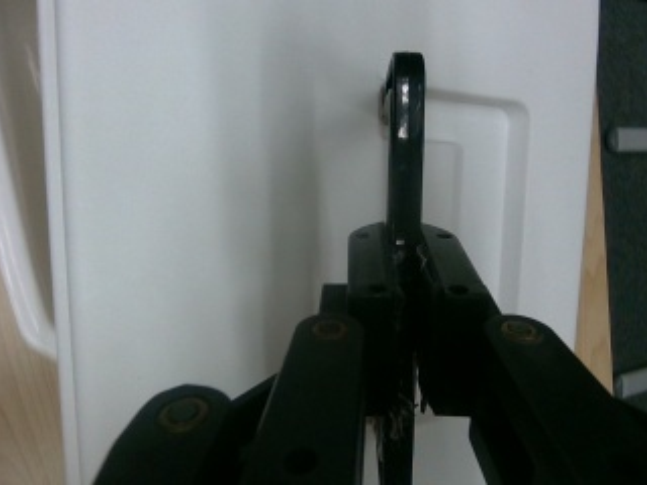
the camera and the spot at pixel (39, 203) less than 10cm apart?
No
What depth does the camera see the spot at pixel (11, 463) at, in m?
Depth: 0.247m.
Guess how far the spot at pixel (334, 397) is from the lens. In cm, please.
Around 6.1cm.
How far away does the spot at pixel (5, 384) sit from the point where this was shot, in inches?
That's 9.6in.
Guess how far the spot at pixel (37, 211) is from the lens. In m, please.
About 0.245m from the camera.
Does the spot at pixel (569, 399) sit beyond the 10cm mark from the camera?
No
